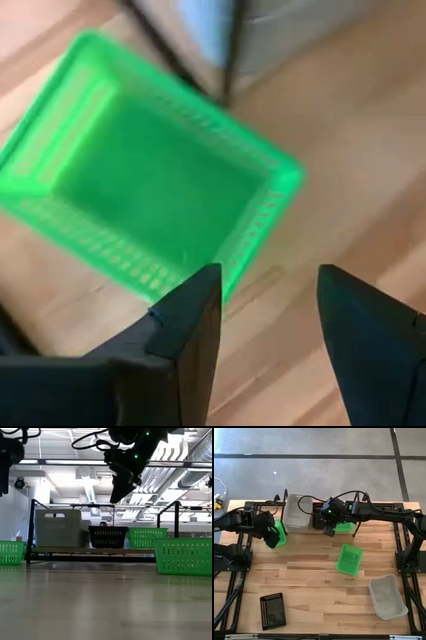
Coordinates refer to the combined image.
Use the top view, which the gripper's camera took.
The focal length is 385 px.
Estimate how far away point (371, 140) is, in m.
0.279
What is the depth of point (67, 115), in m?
0.253
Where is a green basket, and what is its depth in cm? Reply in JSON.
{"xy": [138, 194], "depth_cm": 27.0}
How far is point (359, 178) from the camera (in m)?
0.279
